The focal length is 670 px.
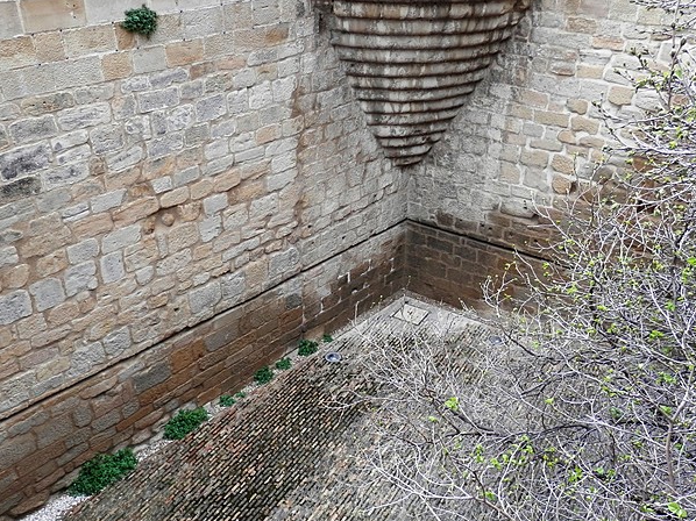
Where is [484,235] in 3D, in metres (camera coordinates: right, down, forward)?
(1.44, -0.26, 7.03)

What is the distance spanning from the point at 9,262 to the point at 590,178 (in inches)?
187

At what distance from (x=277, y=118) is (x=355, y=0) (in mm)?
1090

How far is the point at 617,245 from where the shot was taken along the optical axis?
588cm

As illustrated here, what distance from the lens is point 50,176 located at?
13.8 feet

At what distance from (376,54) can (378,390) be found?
9.57 feet

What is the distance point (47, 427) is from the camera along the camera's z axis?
477 centimetres

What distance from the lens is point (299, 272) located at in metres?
6.37

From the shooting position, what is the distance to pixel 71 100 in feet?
13.7

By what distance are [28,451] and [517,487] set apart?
132 inches

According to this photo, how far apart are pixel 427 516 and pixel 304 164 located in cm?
307

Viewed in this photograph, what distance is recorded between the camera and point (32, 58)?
12.9ft

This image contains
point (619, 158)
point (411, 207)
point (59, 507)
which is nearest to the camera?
point (59, 507)

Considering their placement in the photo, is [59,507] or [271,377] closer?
[59,507]

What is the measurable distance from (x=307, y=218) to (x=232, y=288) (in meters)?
0.99

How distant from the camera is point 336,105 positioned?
5.99 metres

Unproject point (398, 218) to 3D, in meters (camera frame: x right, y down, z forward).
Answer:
(0.56, -0.47, 7.42)

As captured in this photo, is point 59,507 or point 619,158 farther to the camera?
point 619,158

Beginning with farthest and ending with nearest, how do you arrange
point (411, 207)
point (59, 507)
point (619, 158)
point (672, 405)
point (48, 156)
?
point (411, 207) > point (619, 158) > point (59, 507) > point (48, 156) > point (672, 405)

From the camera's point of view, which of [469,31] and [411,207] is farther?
[411,207]

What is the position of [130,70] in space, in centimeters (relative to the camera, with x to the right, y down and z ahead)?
(-139, -122, 439)

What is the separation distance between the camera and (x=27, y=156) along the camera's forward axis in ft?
13.3

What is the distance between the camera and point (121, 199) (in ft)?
15.2
